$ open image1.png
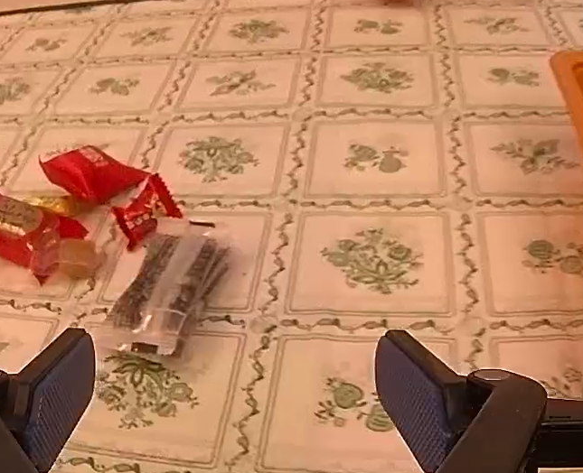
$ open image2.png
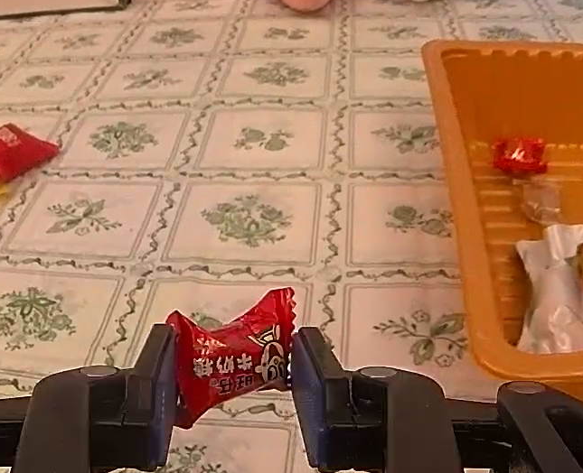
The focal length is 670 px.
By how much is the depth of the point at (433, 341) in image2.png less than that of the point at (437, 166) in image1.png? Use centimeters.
9.2 cm.
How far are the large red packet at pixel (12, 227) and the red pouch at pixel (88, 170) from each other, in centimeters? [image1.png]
5.9 cm.
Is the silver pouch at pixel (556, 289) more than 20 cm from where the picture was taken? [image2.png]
Yep.
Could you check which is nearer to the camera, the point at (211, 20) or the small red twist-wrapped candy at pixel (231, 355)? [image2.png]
The small red twist-wrapped candy at pixel (231, 355).
